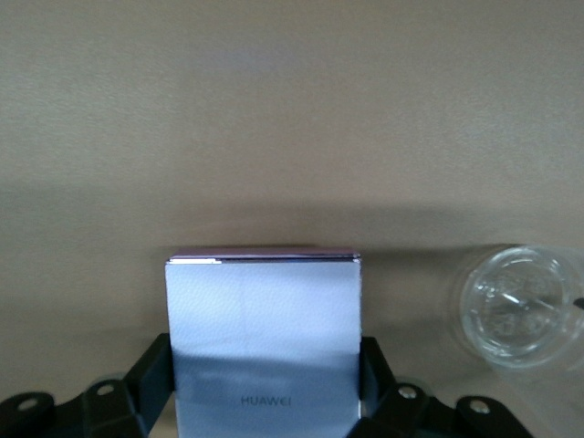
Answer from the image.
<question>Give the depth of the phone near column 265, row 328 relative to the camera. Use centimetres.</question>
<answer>About 13.6 centimetres</answer>
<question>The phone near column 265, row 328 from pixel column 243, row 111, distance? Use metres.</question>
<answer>About 0.090 metres</answer>
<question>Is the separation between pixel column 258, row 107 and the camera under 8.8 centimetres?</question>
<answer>No</answer>
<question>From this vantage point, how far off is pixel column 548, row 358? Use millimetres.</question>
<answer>About 180 millimetres</answer>
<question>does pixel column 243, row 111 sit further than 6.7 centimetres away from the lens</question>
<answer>Yes</answer>
